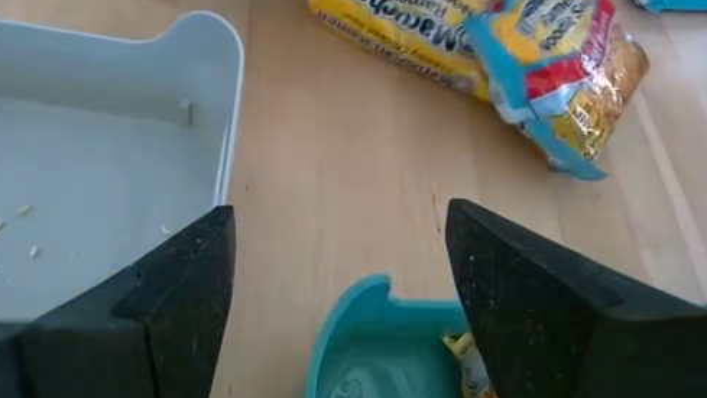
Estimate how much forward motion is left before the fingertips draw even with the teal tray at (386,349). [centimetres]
Looks like 6.8 centimetres.
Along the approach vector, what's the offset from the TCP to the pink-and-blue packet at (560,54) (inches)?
6.1 inches.
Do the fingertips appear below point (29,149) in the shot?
Yes.
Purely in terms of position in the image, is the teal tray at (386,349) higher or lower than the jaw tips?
In the image, the teal tray at (386,349) appears lower than the jaw tips.
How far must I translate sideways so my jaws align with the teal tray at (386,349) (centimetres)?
It comes to 3.1 centimetres to the right.
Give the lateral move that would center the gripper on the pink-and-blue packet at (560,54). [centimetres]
13.0 centimetres to the right, roughly.
